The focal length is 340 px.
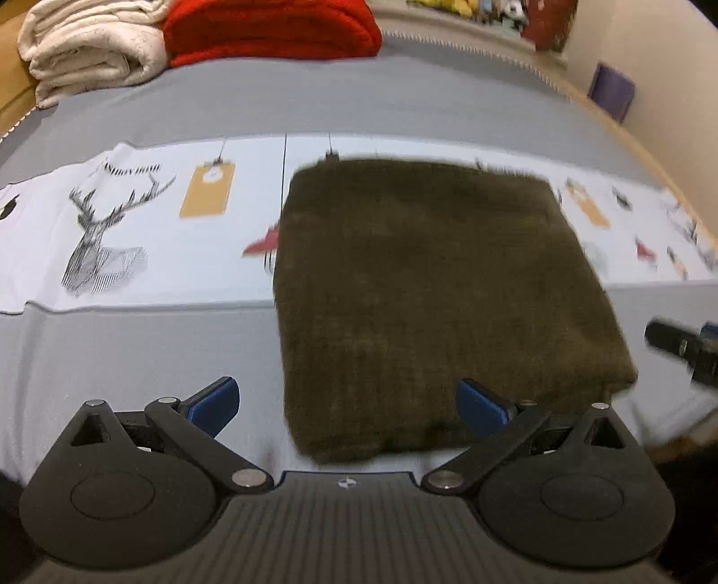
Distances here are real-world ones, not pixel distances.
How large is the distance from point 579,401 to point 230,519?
0.847 feet

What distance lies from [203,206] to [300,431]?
1.043 ft

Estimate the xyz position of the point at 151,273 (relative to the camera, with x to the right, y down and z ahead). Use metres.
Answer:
(-0.220, -0.030, 0.318)

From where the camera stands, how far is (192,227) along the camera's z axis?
1.204 feet

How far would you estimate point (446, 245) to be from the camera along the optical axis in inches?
10.87

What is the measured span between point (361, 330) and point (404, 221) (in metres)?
0.111

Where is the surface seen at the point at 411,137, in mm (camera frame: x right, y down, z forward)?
(104, -292, 543)

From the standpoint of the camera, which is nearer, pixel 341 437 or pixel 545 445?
pixel 545 445

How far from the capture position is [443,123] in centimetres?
59.9

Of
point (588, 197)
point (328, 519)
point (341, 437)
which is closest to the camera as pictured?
point (328, 519)

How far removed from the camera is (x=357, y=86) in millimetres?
668

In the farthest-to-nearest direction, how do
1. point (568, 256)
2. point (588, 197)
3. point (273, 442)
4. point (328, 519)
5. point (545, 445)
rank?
1. point (588, 197)
2. point (568, 256)
3. point (273, 442)
4. point (545, 445)
5. point (328, 519)

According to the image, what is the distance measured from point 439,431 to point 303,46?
0.914 m

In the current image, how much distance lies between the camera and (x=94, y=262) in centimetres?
31.3

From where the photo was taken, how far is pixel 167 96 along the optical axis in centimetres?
58.3

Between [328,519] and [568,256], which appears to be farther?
[568,256]

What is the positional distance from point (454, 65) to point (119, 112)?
104.3 centimetres

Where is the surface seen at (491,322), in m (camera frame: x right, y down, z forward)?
(0.106, 0.016, 0.240)

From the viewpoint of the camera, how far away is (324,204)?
0.283 metres

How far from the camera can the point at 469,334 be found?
23.3 centimetres

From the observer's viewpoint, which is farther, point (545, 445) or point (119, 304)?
point (119, 304)

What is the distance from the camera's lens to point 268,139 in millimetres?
490

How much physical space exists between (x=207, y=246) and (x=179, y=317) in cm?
10.1
